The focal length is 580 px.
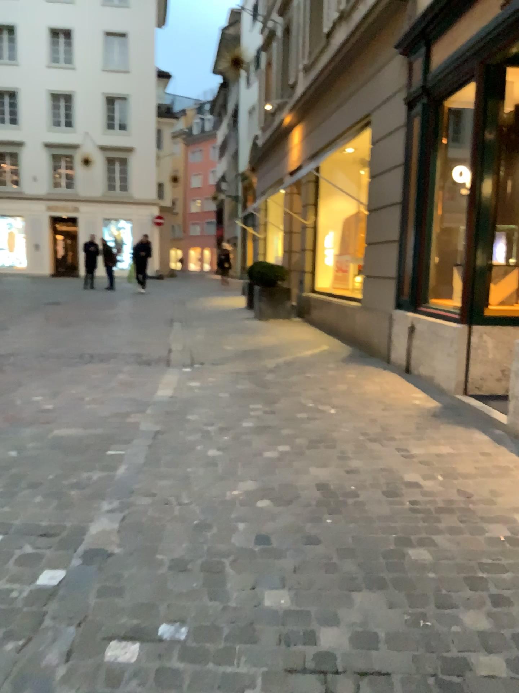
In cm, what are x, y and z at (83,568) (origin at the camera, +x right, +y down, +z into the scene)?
(-66, 86, 219)

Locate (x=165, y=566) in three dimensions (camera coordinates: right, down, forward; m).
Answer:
(-0.36, 0.87, 2.24)

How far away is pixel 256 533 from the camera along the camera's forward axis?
2529 mm

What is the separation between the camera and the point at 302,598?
2066 mm

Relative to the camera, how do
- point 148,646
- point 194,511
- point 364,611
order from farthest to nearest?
point 194,511
point 364,611
point 148,646

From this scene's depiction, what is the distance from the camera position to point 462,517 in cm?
270

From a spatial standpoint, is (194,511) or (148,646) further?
(194,511)

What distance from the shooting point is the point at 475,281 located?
4773 millimetres

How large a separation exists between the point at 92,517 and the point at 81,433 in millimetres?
1241

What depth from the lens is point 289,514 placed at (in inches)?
107

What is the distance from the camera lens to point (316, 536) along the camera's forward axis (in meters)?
2.52

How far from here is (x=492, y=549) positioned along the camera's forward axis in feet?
7.91

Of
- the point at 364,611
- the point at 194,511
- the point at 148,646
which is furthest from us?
the point at 194,511

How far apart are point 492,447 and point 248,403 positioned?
1837 mm

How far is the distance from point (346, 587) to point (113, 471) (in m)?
1.52

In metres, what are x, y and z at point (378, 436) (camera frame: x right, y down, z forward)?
(0.80, 0.65, 3.89)

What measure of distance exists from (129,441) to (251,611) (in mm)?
1872

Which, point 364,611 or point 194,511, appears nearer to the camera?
point 364,611

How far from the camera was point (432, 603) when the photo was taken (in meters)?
2.04

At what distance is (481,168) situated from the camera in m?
4.68

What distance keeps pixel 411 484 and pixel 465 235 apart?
2.55 meters

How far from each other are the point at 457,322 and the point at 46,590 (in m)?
3.97
